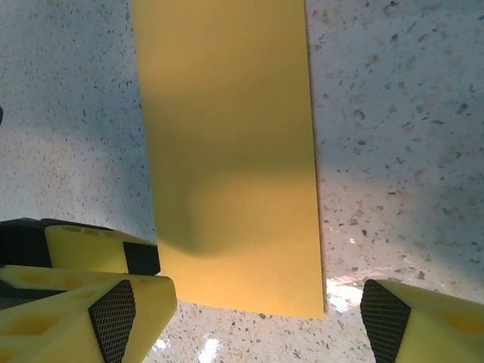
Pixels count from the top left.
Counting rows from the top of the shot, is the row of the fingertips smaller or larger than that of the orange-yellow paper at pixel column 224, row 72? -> Larger
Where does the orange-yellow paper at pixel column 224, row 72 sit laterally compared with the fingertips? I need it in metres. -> 0.01 metres to the left
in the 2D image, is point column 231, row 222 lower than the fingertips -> No
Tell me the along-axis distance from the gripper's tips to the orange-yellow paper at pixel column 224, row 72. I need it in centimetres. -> Approximately 9 centimetres
